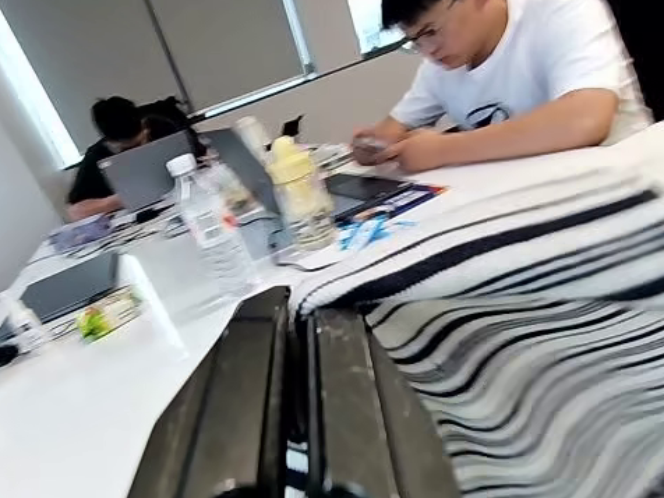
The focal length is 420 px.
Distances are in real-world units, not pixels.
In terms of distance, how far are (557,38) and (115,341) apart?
92.1 centimetres

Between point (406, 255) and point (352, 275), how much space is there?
13 mm

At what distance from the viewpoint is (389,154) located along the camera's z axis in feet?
3.065

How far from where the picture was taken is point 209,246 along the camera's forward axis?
0.578 meters

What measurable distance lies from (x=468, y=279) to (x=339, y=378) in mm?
43

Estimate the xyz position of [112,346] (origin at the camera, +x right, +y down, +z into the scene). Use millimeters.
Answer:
(-327, 145, 604)

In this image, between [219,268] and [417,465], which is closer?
[417,465]

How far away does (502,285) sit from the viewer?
96mm

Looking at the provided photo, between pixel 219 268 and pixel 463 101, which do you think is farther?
pixel 463 101

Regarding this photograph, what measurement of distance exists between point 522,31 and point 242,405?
39.26 inches

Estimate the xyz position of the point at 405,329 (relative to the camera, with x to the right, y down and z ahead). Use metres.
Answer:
(0.017, 0.018, 0.096)

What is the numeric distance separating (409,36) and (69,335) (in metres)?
0.816

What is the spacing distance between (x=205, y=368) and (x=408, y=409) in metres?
0.032

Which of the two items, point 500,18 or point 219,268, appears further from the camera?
point 500,18

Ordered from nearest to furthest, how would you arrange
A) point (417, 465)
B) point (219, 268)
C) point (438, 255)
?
point (417, 465)
point (438, 255)
point (219, 268)

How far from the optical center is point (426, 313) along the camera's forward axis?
96 mm

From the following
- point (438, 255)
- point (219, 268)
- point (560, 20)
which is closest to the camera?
point (438, 255)

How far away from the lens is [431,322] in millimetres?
97

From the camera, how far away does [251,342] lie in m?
0.070

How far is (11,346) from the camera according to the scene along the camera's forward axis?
2.117 feet

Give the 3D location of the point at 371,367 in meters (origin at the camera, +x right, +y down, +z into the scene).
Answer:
(0.006, 0.019, 0.066)

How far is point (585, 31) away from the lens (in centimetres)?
78.4

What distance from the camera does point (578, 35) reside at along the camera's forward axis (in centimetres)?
79.0
